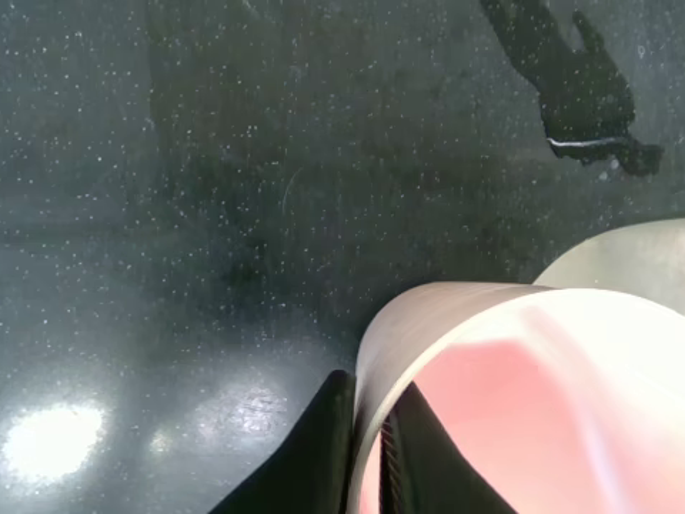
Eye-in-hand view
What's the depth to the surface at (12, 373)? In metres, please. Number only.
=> 0.131
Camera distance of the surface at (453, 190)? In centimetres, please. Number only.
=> 16.7
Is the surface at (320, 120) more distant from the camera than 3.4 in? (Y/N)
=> Y.
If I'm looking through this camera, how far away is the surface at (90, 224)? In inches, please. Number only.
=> 5.3
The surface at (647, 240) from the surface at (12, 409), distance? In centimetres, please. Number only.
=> 24.1
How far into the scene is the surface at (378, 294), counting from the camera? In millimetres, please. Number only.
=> 163
